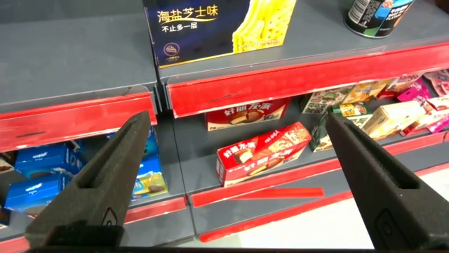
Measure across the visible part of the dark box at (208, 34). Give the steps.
Actual size ≈ 16.3 cm
Endpoints: (151, 34), (285, 34)
Apparent size = 285 - 151 = 134 px
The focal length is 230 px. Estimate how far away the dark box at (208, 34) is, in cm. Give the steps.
Depth = focal length · actual size / apparent size = 230 · 16.3 / 134 = 28.0 cm
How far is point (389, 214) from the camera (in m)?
0.074
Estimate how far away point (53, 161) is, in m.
0.497
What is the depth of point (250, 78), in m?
0.288
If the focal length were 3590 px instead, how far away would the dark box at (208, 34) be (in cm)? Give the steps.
Depth = focal length · actual size / apparent size = 3590 · 16.3 / 134 = 436.7 cm
